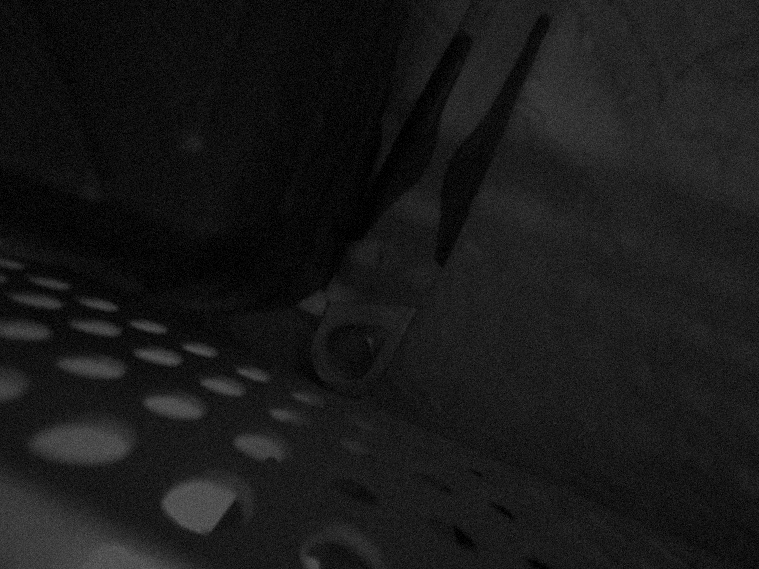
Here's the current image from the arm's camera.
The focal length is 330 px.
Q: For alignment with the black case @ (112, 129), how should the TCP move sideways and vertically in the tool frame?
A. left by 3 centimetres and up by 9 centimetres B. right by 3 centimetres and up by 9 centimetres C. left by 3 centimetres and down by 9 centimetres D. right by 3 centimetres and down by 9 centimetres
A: A
